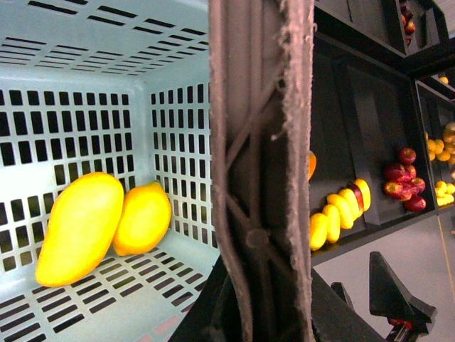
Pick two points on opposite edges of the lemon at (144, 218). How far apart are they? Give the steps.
Real span ~ 8.6 cm
Edges: (134, 254), (155, 182)
Span in pixels = sqrt((155 - 134)**2 + (254 - 182)**2) = 75 px
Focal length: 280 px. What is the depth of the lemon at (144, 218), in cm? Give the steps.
Depth = focal length * real span / span in pixels = 280 * 8.6 / 75 = 32.1 cm
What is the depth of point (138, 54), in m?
0.246
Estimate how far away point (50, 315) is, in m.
0.248
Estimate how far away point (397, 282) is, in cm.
31.7
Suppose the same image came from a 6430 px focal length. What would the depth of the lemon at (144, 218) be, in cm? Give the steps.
Depth = focal length * real span / span in pixels = 6430 * 8.6 / 75 = 737.3 cm
